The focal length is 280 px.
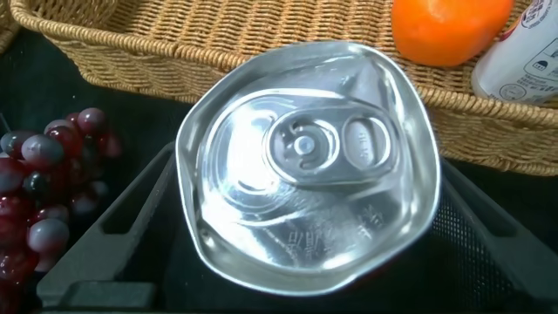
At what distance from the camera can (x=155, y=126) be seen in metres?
0.227

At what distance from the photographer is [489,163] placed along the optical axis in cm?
19.0

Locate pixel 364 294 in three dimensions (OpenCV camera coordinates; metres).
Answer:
(0.054, 0.083, 0.173)

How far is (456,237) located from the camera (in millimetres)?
87

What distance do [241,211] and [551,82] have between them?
7.82 inches

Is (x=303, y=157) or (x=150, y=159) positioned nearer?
(x=303, y=157)

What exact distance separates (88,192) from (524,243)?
0.728 feet

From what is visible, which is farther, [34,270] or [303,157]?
[34,270]

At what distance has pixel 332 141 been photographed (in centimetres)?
9.0

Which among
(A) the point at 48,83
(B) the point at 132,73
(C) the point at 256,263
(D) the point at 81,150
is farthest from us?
(A) the point at 48,83

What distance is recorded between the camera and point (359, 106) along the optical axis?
93mm

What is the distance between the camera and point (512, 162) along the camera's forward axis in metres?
0.184

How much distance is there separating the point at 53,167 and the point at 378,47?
23.9 cm

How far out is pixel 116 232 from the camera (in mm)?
81

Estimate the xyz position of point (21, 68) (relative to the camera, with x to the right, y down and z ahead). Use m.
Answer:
(-0.237, -0.085, 0.260)

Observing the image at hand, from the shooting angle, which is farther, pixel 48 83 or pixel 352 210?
pixel 48 83

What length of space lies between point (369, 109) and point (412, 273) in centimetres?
13.3

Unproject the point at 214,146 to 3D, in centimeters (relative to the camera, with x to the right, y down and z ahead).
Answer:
(-2.1, -0.5, 9.6)

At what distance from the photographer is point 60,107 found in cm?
24.1

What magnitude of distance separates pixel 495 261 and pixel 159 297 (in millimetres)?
85

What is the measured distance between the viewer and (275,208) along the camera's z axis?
0.088 metres

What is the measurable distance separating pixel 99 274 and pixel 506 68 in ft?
0.761

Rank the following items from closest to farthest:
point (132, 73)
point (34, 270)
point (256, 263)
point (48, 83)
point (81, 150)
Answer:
point (256, 263), point (34, 270), point (81, 150), point (132, 73), point (48, 83)
